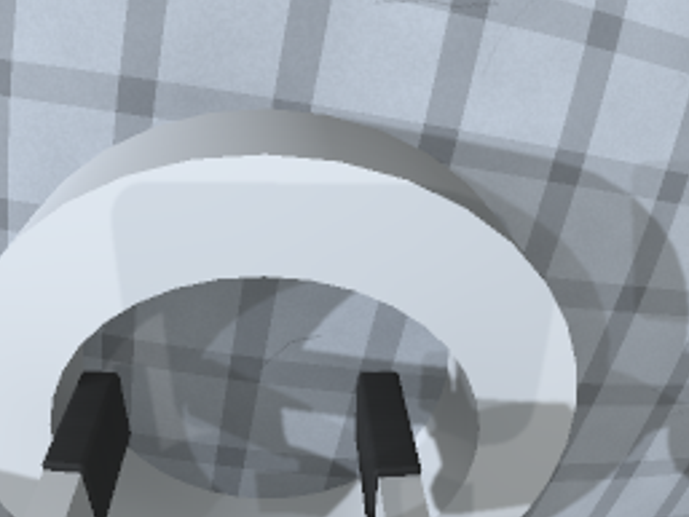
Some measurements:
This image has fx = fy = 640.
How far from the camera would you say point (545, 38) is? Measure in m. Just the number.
0.103
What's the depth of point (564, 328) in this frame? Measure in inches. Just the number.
4.0
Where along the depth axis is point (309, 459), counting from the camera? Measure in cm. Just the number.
14.3
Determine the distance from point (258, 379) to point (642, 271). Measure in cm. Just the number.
8.4
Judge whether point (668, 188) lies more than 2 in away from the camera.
yes
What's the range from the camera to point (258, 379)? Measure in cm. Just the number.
13.0
